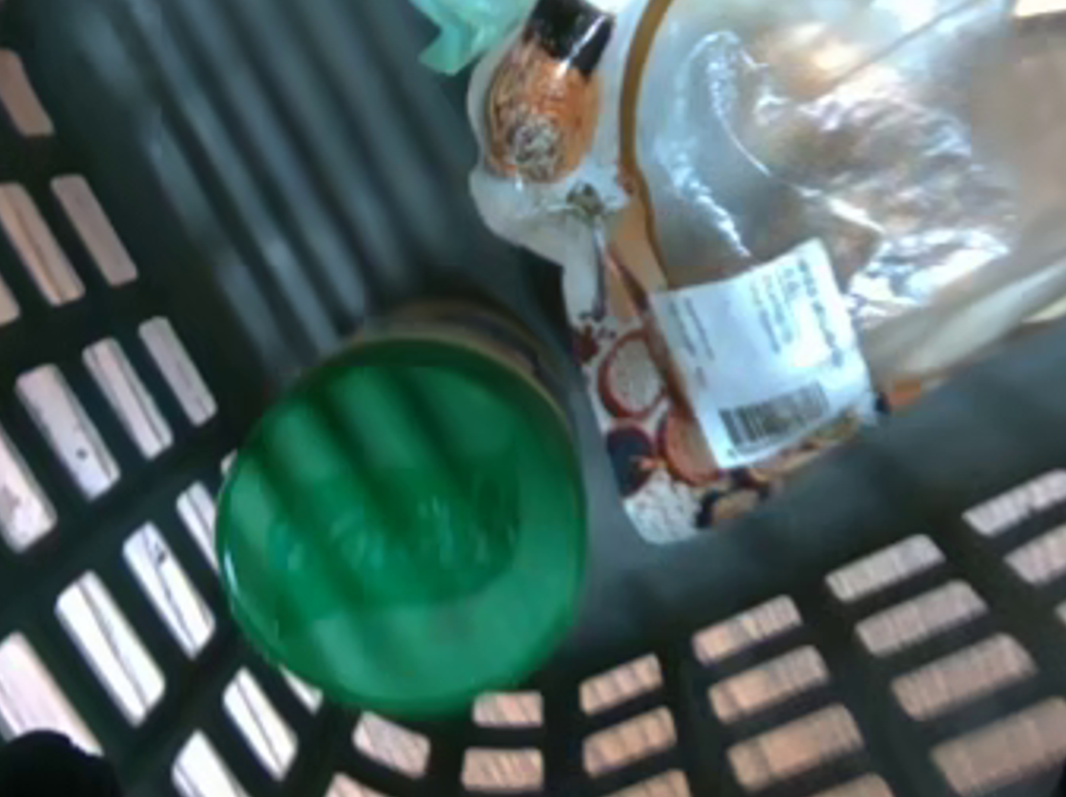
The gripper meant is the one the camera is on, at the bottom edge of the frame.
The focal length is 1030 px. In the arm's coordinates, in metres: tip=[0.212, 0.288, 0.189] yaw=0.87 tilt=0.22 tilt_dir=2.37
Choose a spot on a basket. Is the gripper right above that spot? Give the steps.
Basket: pixel (14, 134)
Going straight down, the gripper lands at: (561, 512)
Error right in the image ≈ -0.111 m
Error up in the image ≈ 0.065 m
Image right, in the arm's axes = (cos(yaw), sin(yaw)) = (cos(0.87), sin(0.87)) = (0.645, 0.764)
Image up, in the arm's axes = (-sin(yaw), cos(yaw)) = (-0.764, 0.645)
Move = error right × image right + error up × image up = -0.111 × (0.645, 0.764) + 0.065 × (-0.764, 0.645) = (-0.121, -0.043) m
Target = tip + move = (0.212, 0.288) + (-0.121, -0.043) = (0.091, 0.245) m
Distance to move = √((-0.121)² + (-0.043)²) = 0.128 m
Lined up (within 0.02 m)? 0.128 ≥ 0.02, so no
